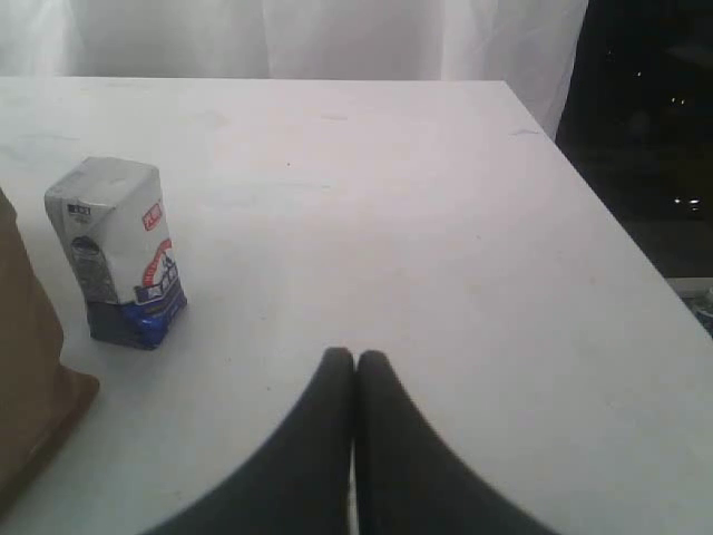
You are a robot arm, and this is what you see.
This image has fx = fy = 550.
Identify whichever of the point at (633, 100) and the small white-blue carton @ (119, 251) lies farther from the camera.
point at (633, 100)
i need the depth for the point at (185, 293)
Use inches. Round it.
15
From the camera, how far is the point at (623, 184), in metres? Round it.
1.87
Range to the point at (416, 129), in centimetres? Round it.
61
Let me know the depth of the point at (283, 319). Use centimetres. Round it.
36
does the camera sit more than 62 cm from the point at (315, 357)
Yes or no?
no
